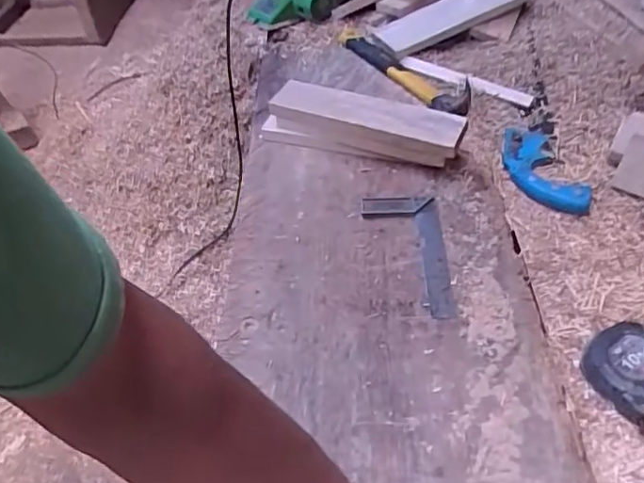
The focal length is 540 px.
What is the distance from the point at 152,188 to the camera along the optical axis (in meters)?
1.50

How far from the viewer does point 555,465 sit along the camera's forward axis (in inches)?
18.86

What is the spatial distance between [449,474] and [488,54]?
75.1 cm

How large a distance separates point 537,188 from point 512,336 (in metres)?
0.25

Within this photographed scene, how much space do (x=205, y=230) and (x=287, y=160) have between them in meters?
0.73

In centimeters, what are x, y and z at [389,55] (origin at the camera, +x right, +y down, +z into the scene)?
(11.4, -31.5, 90.6)

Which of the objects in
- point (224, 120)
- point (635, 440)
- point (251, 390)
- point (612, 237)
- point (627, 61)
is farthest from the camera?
point (224, 120)

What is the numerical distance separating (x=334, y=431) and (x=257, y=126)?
49.6cm

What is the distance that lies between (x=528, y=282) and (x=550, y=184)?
165 millimetres

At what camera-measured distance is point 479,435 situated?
19.78 inches

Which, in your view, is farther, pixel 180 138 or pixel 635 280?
pixel 180 138

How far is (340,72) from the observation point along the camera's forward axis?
931 mm

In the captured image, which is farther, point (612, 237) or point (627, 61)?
point (627, 61)

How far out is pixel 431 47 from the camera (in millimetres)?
939

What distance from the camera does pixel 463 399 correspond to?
52.6 cm

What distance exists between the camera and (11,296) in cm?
20.6

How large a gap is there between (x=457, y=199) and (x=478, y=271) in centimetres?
12.3

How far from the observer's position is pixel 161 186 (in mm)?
1488

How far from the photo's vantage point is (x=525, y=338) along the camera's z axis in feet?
1.87

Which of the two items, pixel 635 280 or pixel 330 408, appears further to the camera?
pixel 635 280

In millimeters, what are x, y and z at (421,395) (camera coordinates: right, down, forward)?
(97, 151, 532)

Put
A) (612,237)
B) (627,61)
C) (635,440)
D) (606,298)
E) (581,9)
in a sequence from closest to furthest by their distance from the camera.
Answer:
(635,440), (606,298), (612,237), (627,61), (581,9)

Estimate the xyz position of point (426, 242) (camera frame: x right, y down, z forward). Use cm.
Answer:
(12.8, 0.1, 66.7)
